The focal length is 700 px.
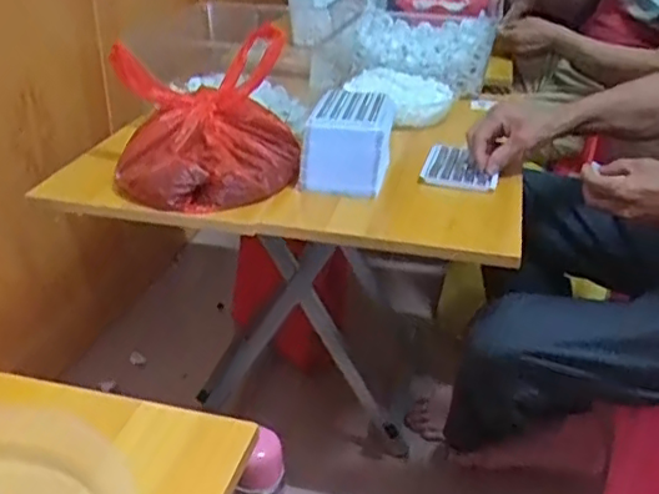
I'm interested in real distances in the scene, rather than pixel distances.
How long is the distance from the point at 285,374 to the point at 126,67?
0.56 meters

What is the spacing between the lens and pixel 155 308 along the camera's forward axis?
1681 millimetres

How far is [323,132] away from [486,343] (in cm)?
30.8

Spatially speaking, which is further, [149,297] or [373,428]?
[149,297]

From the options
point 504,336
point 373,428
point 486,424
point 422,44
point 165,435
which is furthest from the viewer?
point 422,44

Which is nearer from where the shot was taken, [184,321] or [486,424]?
[486,424]

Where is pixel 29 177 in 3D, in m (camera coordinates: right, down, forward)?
(-0.503, -0.116, 1.182)

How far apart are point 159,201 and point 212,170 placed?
76mm

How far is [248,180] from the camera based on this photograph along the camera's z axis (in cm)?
83.6

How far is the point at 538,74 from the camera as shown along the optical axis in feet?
4.78

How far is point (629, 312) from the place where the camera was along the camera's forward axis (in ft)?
2.63

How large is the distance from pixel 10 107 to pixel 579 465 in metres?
1.05

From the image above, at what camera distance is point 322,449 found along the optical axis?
1195 millimetres

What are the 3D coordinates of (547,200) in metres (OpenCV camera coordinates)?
(0.323, -0.069, 1.047)

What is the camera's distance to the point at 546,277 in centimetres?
112.4

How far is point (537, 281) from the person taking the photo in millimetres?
1136

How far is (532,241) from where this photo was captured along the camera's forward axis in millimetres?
1056

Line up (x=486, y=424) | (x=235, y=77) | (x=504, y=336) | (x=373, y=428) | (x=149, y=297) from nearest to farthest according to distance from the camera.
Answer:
1. (x=504, y=336)
2. (x=235, y=77)
3. (x=486, y=424)
4. (x=373, y=428)
5. (x=149, y=297)

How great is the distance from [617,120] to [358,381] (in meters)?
0.55

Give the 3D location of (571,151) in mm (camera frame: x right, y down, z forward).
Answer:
(450, -178, 1314)

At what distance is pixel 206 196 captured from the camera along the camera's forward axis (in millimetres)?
840

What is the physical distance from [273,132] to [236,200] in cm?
12.9

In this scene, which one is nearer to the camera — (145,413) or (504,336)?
(145,413)
